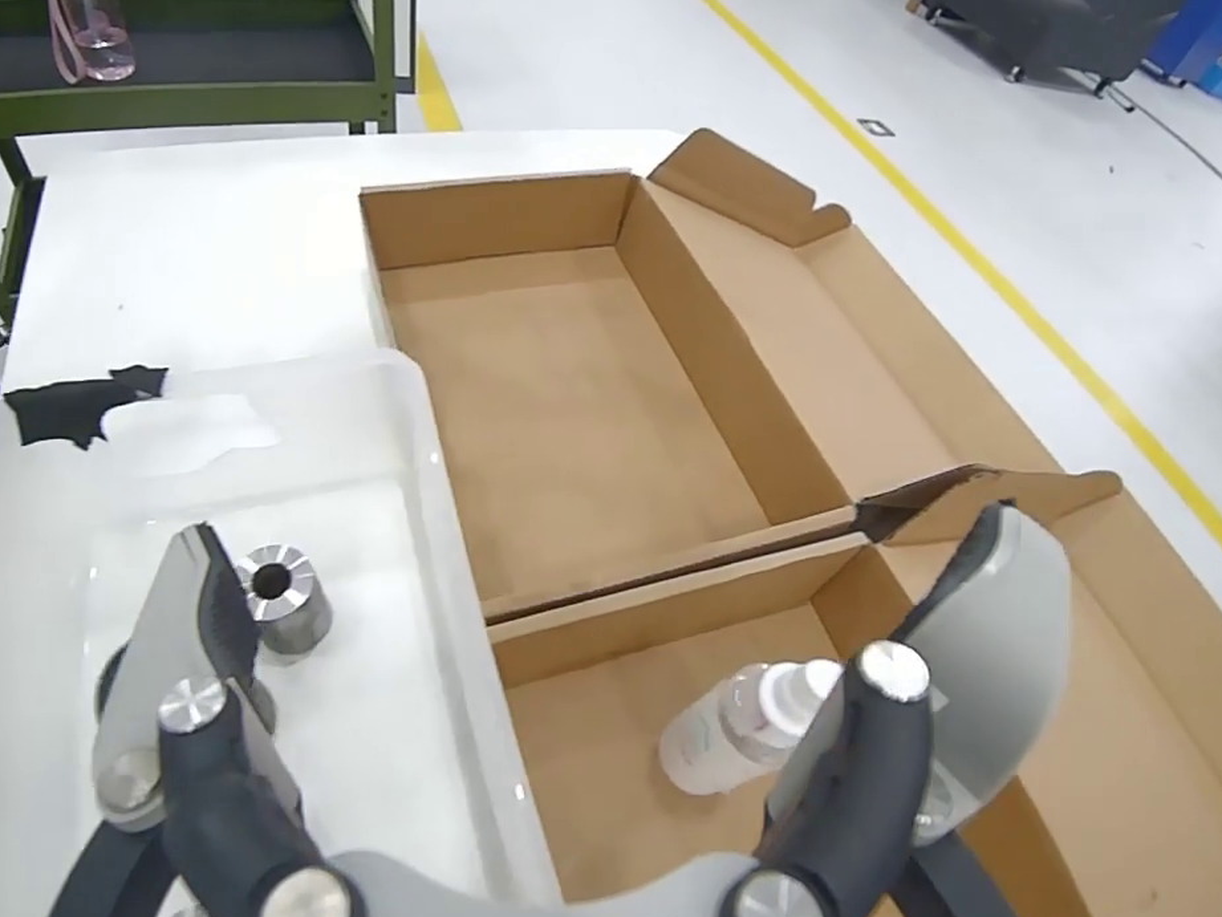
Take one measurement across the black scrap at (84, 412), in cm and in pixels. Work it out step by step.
Real size ≈ 6.2 cm
Edge pixels: (17, 426), (159, 397)
Apparent size = √((159 − 17)² + (426 − 397)²) = 145 px
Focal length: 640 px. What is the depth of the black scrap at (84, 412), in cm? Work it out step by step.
Depth = focal length × real size ÷ apparent size = 640 × 6.2 ÷ 145 = 27.4 cm
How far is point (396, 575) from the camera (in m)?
0.35
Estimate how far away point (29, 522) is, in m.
0.30
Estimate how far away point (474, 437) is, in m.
0.40
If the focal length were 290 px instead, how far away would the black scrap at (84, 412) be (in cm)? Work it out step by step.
Depth = focal length × real size ÷ apparent size = 290 × 6.2 ÷ 145 = 12.4 cm
